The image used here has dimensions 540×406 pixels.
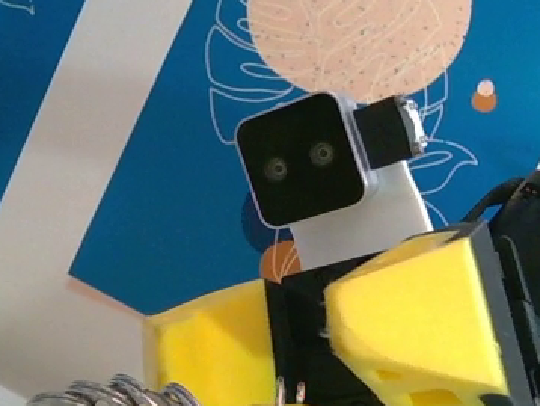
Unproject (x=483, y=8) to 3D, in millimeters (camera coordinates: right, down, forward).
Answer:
(225, -205, 626)

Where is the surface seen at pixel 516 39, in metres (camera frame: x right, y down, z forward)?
(0.260, -0.171, 0.625)

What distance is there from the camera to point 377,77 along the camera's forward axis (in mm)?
645

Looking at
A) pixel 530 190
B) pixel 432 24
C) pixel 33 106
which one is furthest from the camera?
pixel 33 106

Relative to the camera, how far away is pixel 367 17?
0.639 meters

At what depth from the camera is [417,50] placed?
638 mm

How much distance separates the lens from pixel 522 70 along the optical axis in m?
0.627

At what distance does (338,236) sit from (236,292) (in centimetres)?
5.0

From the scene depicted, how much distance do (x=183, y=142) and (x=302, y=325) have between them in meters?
0.500

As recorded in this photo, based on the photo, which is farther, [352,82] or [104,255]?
[104,255]

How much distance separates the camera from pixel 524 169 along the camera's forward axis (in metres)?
0.638

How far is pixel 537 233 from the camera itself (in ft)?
0.803

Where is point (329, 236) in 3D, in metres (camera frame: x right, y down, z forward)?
(0.021, 0.012, 0.213)

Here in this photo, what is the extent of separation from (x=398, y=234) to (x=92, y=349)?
597mm

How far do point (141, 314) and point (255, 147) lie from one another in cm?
53.3

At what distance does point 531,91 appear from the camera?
629mm

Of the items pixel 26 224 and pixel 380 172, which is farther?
pixel 26 224

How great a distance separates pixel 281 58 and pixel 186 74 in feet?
0.354

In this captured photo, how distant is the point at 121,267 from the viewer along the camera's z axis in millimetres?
701

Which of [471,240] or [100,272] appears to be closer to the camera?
[471,240]

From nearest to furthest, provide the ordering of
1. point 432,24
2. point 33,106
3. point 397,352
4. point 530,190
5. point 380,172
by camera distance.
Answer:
point 397,352 < point 380,172 < point 530,190 < point 432,24 < point 33,106

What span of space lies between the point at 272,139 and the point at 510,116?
1.632 ft

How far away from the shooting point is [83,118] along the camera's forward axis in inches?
27.01
